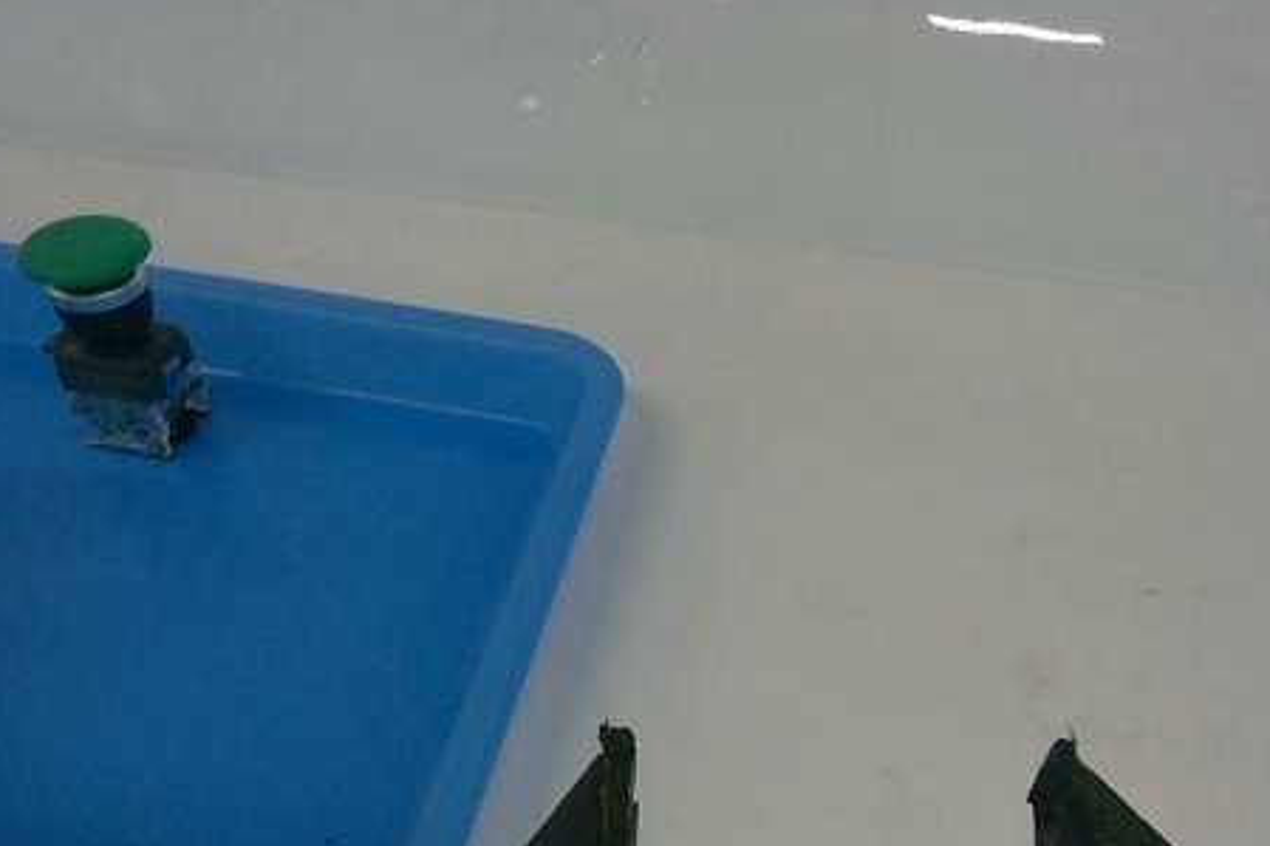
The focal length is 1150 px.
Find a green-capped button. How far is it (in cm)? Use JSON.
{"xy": [83, 256], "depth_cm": 35.0}
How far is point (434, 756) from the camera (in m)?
0.319
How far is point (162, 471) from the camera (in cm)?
39.0
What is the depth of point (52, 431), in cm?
40.0
